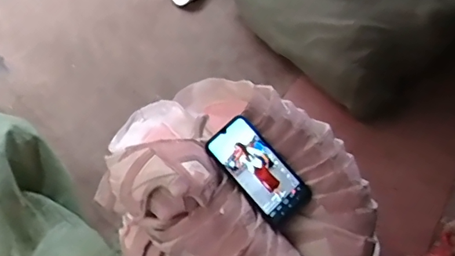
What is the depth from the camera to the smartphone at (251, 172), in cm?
66.7
